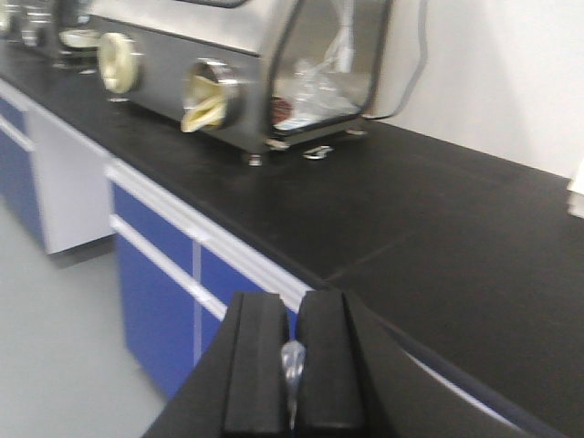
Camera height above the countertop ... 353 millimetres.
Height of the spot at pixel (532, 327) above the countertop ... 0 millimetres.
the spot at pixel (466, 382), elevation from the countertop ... 32 millimetres.
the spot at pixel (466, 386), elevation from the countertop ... 29 millimetres.
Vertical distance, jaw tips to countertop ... 271 millimetres.
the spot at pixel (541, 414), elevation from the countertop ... 0 millimetres.
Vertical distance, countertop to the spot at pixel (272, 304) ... 279 millimetres.
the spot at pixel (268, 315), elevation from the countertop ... 280 millimetres.
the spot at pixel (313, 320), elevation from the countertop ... 282 millimetres.
